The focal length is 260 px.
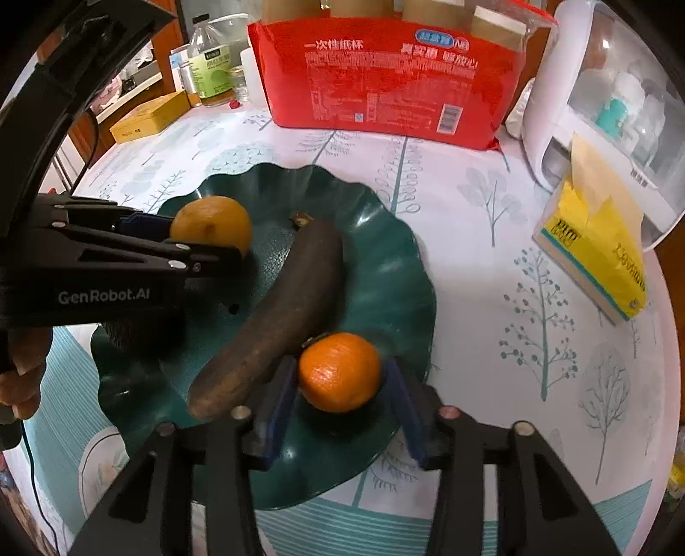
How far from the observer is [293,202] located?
0.632 ft

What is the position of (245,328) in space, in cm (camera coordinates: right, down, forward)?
(-4.9, 1.7, 12.5)

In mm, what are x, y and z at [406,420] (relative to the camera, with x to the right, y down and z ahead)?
(22, 44, 83)

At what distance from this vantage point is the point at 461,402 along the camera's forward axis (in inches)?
5.40

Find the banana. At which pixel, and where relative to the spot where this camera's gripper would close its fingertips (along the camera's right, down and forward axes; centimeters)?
(274, 317), offset (-3.5, -2.5, -0.4)

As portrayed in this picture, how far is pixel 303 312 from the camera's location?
12.8cm

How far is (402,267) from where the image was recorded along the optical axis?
154 mm

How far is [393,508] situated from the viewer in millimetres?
110

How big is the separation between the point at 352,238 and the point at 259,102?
1.066ft

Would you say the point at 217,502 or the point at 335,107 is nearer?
the point at 217,502

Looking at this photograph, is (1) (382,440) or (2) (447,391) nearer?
(1) (382,440)

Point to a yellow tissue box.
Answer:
[600, 257]

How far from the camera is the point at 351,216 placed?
17.8cm

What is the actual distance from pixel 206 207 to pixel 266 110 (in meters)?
0.28

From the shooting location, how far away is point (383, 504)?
0.11 meters

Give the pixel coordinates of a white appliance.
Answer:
(600, 107)

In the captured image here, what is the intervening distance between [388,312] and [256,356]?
7.6 cm

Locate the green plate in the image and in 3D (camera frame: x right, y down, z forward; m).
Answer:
[385, 257], at (0.026, -0.023, 0.160)

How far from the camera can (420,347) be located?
130mm

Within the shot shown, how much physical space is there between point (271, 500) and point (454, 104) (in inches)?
13.84

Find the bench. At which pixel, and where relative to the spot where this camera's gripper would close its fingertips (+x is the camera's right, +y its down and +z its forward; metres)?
[471,205], offset (0.116, -0.118, 0.081)

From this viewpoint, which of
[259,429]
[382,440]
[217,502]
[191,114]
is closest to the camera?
[217,502]
